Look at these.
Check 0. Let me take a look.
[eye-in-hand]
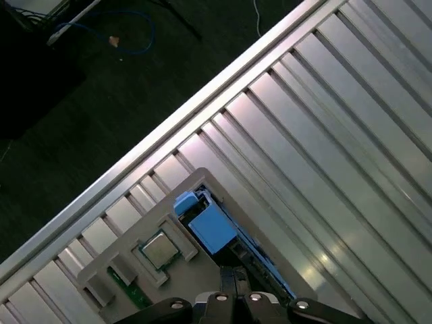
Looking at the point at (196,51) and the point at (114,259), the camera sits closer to the point at (114,259).
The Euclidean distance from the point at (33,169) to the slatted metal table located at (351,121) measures 1.247 m.
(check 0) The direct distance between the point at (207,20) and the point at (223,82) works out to 1.011 m.
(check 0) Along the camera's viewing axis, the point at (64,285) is 0.324 m out.
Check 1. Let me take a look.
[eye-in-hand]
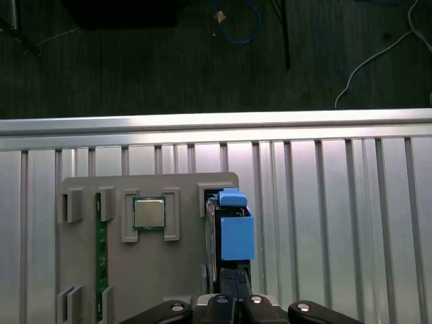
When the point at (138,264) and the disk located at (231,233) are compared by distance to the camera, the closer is the disk located at (231,233).
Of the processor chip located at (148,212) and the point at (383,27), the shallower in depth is the processor chip located at (148,212).
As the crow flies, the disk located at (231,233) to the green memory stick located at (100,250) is 0.189 m.
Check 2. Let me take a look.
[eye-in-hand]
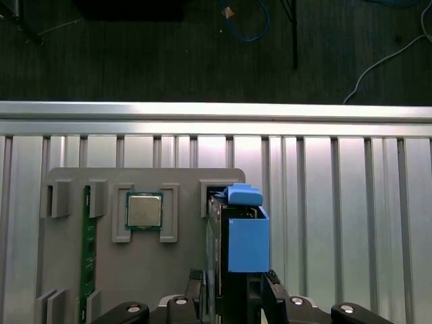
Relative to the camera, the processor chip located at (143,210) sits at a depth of 0.264 m.
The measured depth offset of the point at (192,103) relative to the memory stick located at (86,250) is 0.045 m.
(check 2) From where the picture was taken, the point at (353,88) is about 1.176 m away.
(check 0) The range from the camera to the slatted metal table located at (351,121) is 0.336 m.
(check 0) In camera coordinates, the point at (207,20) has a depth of 1.188 m.
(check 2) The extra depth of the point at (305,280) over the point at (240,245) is 0.159 m.
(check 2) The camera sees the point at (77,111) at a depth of 0.287 m.
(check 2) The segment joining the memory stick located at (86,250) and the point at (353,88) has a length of 1.251 m.
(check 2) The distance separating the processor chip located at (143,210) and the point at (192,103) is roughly 0.125 m.
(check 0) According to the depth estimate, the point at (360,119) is 0.336 m from the camera.
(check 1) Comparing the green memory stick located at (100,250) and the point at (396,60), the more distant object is the point at (396,60).
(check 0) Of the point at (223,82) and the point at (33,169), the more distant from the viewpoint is the point at (33,169).
